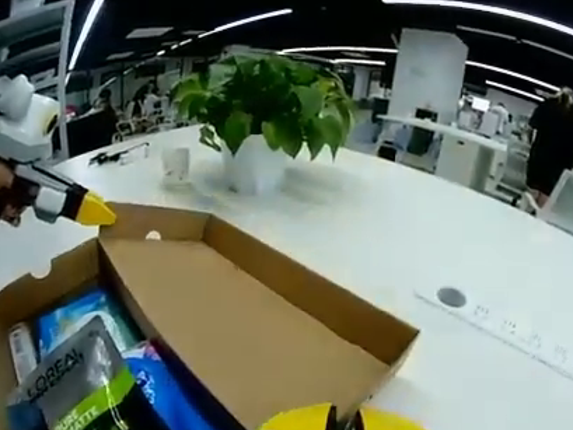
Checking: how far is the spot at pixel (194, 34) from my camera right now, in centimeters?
537.0cm
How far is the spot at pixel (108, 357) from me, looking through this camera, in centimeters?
15.2cm
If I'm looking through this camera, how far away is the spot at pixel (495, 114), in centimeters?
419.8cm
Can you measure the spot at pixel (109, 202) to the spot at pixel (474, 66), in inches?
272.8in
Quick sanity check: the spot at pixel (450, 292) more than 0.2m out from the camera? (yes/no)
yes
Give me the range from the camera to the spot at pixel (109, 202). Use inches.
11.1in
